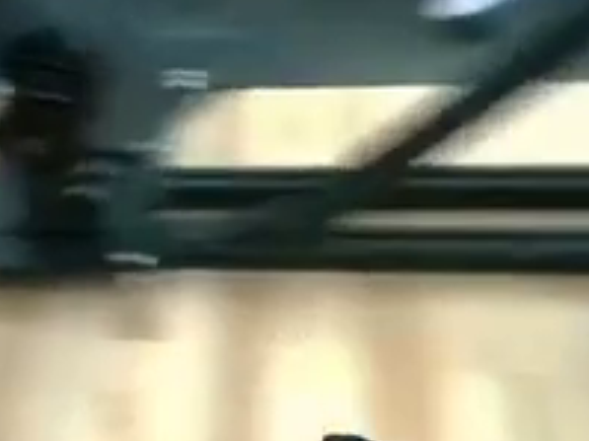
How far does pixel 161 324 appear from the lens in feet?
1.839

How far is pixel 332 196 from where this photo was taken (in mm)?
585

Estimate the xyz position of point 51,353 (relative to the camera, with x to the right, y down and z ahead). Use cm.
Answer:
(-13.8, 7.6, 53.8)

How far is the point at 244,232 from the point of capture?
59.3 cm

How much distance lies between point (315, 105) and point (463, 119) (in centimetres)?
19.0

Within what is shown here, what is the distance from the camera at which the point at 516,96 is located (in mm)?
533

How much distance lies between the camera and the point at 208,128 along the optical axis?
695 mm

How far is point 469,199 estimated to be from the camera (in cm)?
62.5

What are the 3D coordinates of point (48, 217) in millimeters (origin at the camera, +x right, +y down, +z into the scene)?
(-147, -3, 569)

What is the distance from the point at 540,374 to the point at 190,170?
24.3 centimetres

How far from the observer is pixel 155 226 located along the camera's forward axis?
0.585 metres

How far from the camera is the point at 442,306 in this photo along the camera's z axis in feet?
1.903

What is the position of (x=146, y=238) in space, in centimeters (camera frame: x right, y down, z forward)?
(-8.9, 1.0, 57.8)

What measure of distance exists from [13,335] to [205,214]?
0.486 feet

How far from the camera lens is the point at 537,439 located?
0.511 meters

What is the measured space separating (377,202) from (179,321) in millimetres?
143
